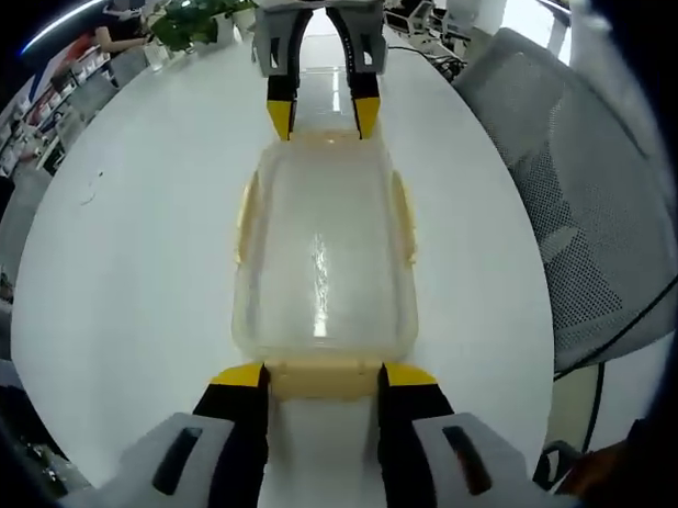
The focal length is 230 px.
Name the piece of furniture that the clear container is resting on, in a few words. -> a white table
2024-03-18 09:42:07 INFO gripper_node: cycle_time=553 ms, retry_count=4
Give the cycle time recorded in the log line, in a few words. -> 553 ms
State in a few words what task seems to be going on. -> handling a lidded plastic container
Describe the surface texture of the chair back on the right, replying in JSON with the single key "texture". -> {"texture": "perforated mesh"}
Which of these is closer to the viewer: the pale yellow latch at column 323, row 376 or the point at column 490, row 189? -> the pale yellow latch at column 323, row 376
